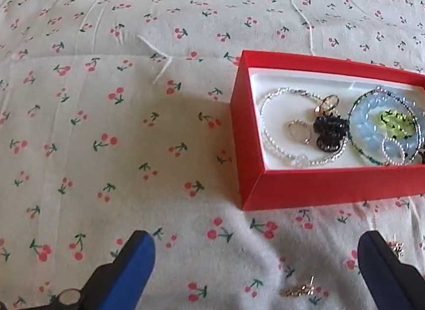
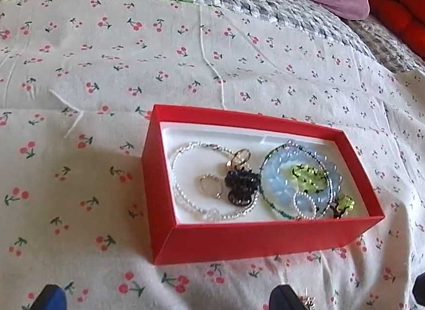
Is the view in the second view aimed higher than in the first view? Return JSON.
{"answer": "yes"}

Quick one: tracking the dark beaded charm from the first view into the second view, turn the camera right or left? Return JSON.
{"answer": "left"}

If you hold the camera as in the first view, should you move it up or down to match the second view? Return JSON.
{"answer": "up"}

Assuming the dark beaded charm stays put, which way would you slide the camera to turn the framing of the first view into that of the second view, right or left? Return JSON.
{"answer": "right"}

